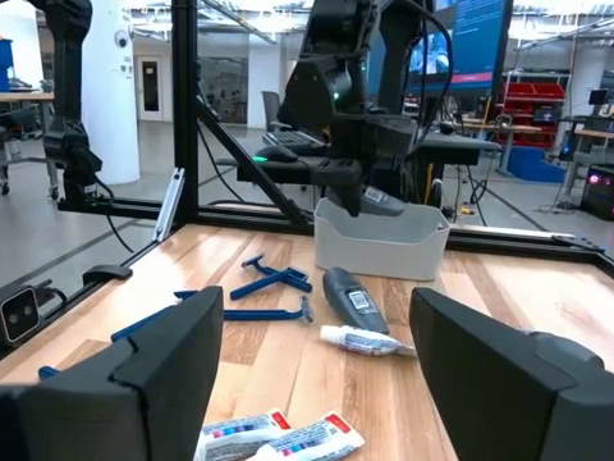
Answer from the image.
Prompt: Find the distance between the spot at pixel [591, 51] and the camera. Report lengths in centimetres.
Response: ~485.2 centimetres

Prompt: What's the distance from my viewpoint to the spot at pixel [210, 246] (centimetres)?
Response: ~68.7 centimetres

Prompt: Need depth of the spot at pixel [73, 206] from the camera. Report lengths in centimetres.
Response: ~82.9 centimetres

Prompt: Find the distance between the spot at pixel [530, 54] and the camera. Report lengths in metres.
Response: ~5.000 metres

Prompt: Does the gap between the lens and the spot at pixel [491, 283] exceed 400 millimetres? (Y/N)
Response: Y

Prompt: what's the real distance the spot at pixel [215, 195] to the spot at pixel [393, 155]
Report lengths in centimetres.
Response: ~53.3 centimetres

